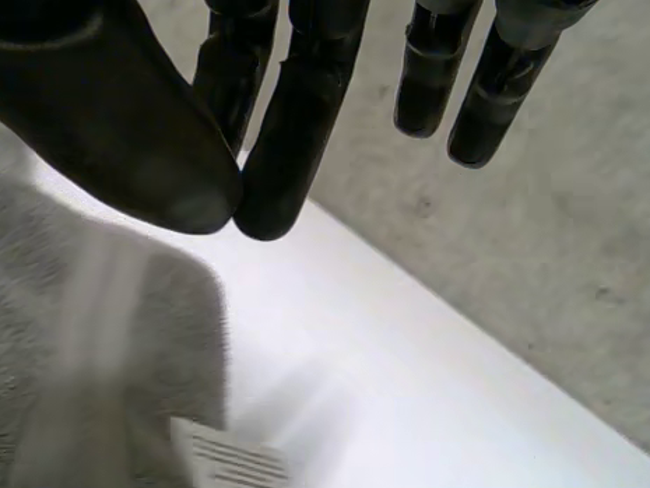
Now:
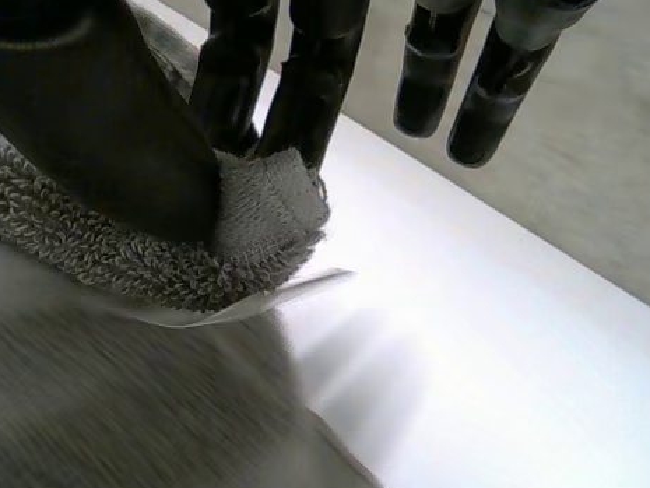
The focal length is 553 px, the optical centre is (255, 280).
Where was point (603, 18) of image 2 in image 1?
[525, 117]
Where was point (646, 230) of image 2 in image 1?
[559, 315]
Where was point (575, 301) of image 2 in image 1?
[493, 384]
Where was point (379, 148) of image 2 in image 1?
[314, 218]
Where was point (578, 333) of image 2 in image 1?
[494, 419]
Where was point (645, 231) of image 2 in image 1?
[558, 317]
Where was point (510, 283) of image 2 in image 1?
[433, 366]
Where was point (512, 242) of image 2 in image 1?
[437, 321]
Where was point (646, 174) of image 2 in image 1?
[560, 263]
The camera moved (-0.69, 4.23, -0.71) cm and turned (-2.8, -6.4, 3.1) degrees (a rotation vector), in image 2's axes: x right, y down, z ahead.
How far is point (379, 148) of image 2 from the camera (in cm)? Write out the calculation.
Match in image 1: (314, 218)
Lens distortion: small
With the camera's turn undone = (314, 218) rotated by (2.8, 6.4, -3.1) degrees = (374, 184)
Disparity in y = 184 - 148 = 36 px
Pixels from centre = 184 - 280 = -96 px
Depth = (focal length * move down - pixels from centre * move ahead) / disparity = (553 * 4.23 - (-96) * (-0.71)) / 36 = (2339.19 - 68.16) / 36 = 2271.03 / 36 = 63.1 cm
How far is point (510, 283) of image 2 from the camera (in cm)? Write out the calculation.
Match in image 1: (433, 366)
Lens distortion: small
With the camera's turn undone = (433, 366) rotated by (2.8, 6.4, -3.1) degrees = (507, 330)
Disparity in y = 330 - 283 = 47 px
Pixels from centre = 330 - 280 = 50 px
Depth = (focal length * move down - pixels from centre * move ahead) / disparity = (553 * 4.23 - 50 * (-0.71)) / 47 = (2339.19 - (-35.5)) / 47 = 2374.69 / 47 = 50.5 cm
